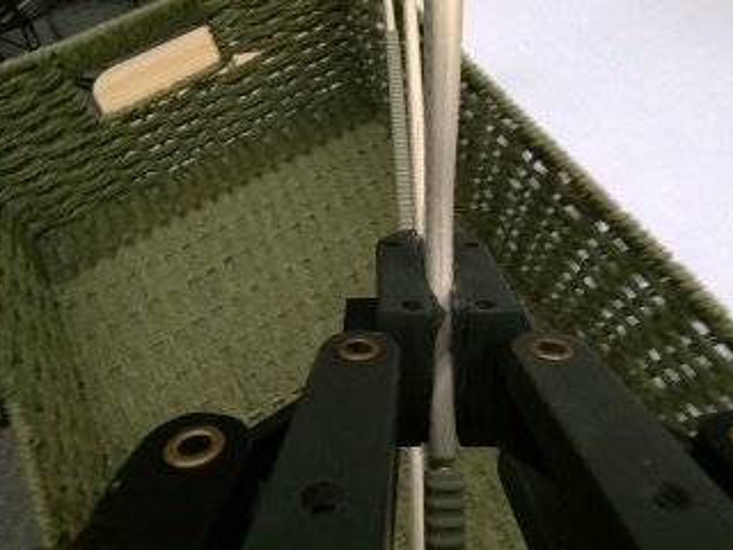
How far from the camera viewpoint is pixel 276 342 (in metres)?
0.298

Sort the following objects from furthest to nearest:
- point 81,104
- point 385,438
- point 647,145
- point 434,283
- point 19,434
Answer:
point 647,145 → point 81,104 → point 19,434 → point 434,283 → point 385,438

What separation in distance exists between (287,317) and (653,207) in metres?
0.251

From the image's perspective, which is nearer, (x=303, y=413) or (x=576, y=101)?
(x=303, y=413)

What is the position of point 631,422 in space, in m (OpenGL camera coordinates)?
(0.032, -0.018, -0.058)

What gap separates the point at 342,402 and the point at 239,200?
0.300m

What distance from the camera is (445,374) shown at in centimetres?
9.0

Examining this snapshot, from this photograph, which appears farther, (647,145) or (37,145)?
(647,145)

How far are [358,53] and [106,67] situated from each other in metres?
0.153

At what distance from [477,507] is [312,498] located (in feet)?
0.743

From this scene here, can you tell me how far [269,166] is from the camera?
1.166 feet

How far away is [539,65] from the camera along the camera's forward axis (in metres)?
0.385

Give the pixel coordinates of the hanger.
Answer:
(440, 138)

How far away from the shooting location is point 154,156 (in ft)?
1.112

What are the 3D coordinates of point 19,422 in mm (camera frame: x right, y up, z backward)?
(-151, -65, -225)

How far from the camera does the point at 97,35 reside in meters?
0.265

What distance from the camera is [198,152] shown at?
1.163ft

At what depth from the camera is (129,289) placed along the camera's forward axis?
12.72 inches
